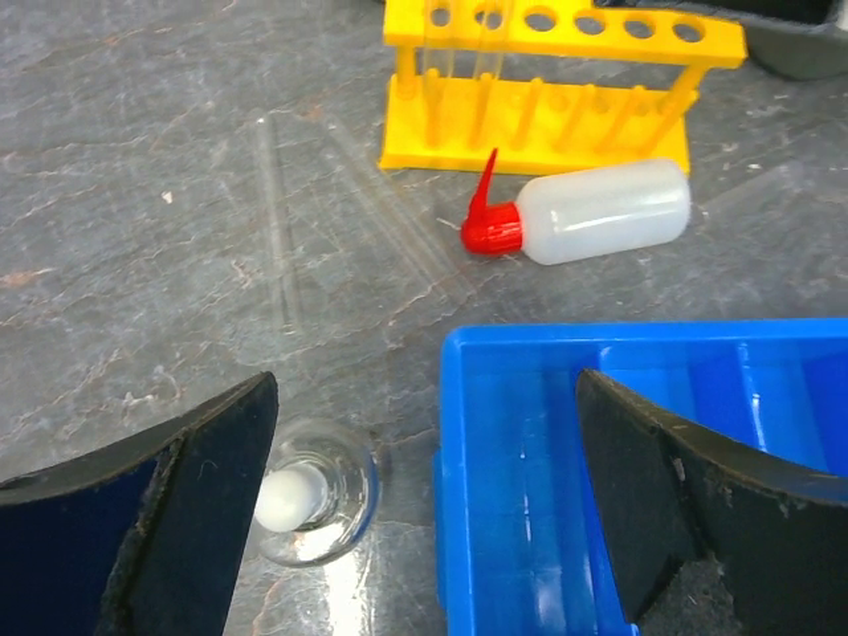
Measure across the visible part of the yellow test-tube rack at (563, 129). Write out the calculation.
Real span ~ 22.3 cm
Edges: (388, 87), (697, 87)
Span in pixels = 697 - 388 = 309 px
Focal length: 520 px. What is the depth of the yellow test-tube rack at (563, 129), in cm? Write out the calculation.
Depth = focal length * real span / span in pixels = 520 * 22.3 / 309 = 37.5 cm
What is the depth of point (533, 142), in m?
0.390
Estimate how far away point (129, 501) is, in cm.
7.6
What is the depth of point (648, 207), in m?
0.337
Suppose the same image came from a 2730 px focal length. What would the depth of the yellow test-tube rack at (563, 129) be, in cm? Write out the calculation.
Depth = focal length * real span / span in pixels = 2730 * 22.3 / 309 = 197.0 cm
